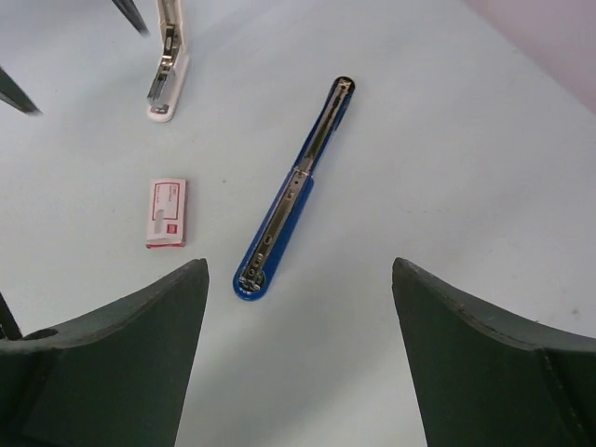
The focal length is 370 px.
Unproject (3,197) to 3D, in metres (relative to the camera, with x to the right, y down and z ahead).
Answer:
(-0.327, -0.031, 0.394)

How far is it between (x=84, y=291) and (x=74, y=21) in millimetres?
374

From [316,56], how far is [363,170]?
0.185 meters

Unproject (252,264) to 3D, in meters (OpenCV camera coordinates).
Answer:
(-0.049, 0.039, 0.363)

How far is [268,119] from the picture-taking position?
1.481 feet

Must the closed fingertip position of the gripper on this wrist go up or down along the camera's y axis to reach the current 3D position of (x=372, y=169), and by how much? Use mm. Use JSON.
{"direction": "up", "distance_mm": 84}

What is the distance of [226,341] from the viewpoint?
1.171ft

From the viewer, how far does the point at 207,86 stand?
1.521ft

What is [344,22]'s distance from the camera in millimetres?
523

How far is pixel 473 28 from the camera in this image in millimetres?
538

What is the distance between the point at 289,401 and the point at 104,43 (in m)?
0.498

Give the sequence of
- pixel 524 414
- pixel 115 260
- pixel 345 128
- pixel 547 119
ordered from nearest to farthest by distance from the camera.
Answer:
pixel 524 414, pixel 115 260, pixel 345 128, pixel 547 119

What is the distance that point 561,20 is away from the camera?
0.455m

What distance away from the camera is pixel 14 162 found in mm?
409

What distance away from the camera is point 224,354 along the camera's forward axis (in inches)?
13.87

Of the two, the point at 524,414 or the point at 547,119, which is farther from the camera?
the point at 547,119

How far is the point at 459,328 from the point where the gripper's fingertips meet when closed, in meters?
0.074

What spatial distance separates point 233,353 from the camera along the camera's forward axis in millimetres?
353

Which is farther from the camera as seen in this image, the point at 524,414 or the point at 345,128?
the point at 345,128

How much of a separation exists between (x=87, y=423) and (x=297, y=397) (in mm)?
303

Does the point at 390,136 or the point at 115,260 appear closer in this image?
the point at 115,260

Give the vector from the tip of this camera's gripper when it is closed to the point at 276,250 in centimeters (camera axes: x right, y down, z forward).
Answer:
(-2.6, 0.8, 22.6)

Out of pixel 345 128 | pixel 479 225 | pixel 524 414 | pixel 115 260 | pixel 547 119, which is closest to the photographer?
pixel 524 414

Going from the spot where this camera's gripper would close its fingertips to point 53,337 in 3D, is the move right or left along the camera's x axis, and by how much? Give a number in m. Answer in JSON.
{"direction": "left", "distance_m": 0.049}

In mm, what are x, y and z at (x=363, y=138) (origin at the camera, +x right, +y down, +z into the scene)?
(76, -109, 453)

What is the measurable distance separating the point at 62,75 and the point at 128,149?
144 mm

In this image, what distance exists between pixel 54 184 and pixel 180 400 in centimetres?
38.6
